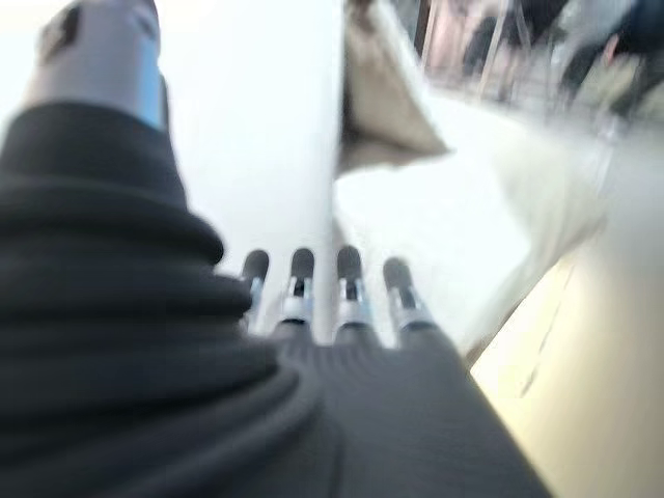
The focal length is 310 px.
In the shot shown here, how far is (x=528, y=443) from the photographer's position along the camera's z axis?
575 mm

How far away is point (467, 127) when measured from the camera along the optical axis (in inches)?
30.87

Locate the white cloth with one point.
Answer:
(260, 125)
